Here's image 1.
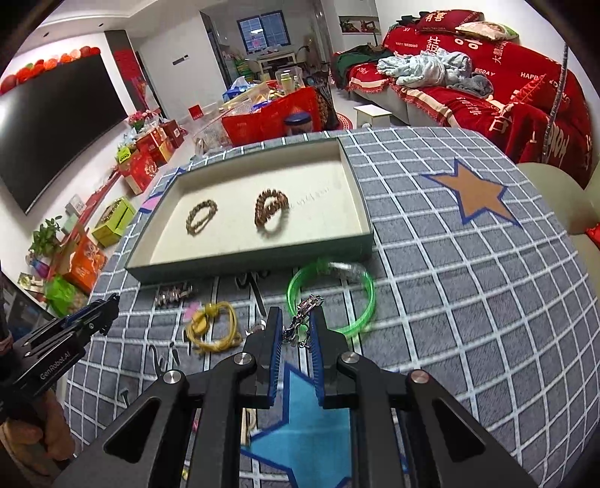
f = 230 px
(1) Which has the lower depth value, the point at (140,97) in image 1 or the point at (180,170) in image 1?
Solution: point at (180,170) in image 1
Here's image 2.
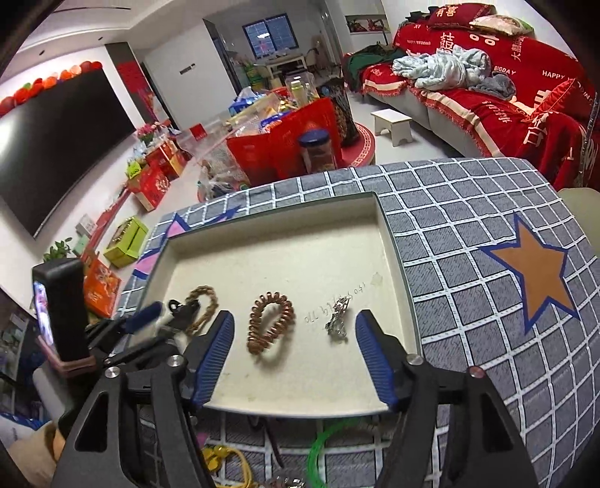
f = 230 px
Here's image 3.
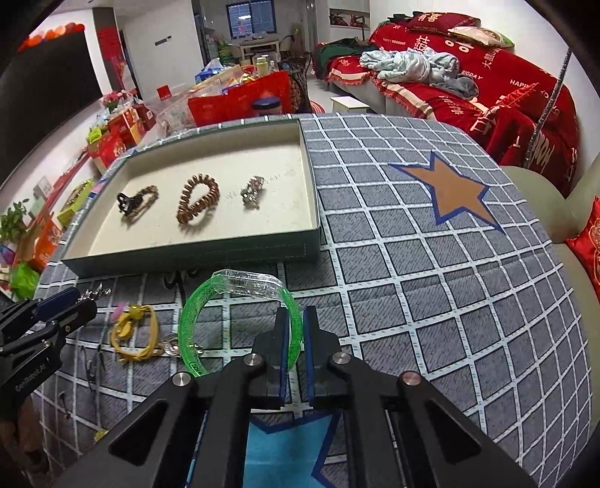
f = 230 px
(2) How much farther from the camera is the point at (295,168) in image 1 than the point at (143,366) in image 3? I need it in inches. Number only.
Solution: 7.9
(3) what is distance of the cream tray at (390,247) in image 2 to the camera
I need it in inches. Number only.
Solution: 8.0
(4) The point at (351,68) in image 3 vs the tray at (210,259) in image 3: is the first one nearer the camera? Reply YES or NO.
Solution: NO.
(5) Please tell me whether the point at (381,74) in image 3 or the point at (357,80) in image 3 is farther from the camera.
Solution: point at (357,80) in image 3
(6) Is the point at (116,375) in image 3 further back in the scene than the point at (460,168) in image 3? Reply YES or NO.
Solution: NO.
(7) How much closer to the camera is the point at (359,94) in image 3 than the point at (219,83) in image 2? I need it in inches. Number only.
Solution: 73.2
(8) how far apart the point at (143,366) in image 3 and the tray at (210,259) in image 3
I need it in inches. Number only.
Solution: 4.1
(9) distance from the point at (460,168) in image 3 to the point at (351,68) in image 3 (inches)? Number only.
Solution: 74.2
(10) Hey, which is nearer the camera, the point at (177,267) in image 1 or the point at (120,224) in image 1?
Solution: point at (177,267) in image 1
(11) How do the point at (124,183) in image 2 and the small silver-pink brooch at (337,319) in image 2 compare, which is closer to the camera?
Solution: small silver-pink brooch at (337,319) in image 2
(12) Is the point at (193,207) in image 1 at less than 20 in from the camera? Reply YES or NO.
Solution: YES.
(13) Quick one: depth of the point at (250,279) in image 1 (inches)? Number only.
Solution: 9.0
